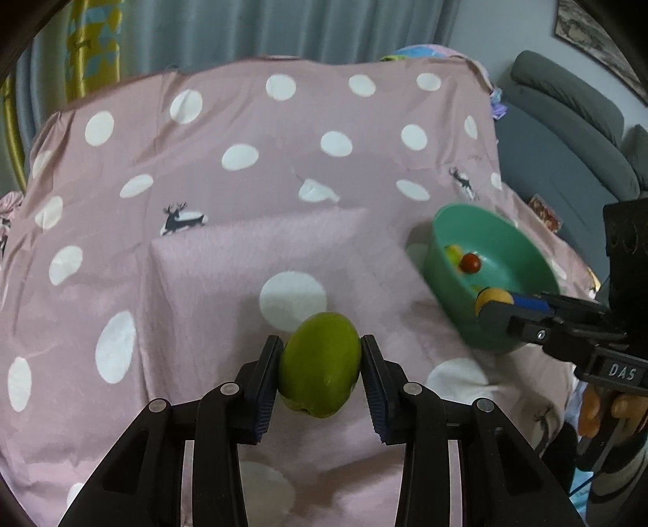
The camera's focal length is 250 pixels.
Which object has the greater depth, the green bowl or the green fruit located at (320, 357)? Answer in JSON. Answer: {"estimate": "green bowl"}
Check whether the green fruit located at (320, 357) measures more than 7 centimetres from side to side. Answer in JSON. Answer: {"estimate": false}
